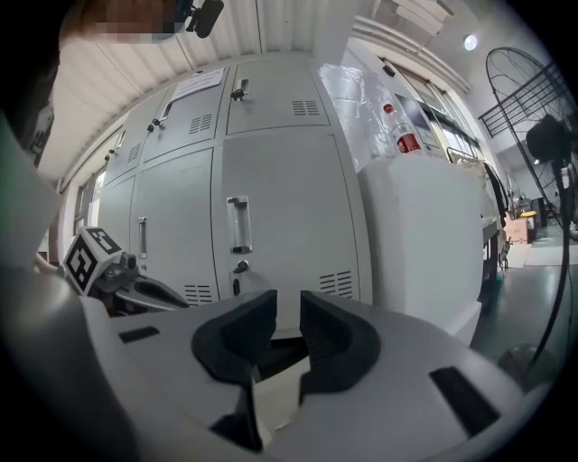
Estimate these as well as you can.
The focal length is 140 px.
point x=237, y=198 depth (from camera) ... 9.6 in
depth at point x=337, y=144 ... 10.3 in
estimated 3D distance, point x=210, y=228 to point x=395, y=277 ... 15.4 in
point x=210, y=228 range from camera ... 9.6 in
Euclidean distance point x=281, y=154 to point x=337, y=144 ... 4.9 in
